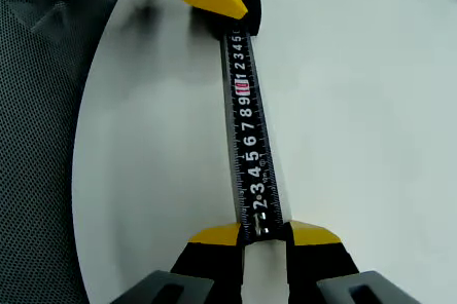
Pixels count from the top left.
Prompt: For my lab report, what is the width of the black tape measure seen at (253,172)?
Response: Maybe 23 millimetres.

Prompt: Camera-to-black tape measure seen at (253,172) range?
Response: That's 125 millimetres.

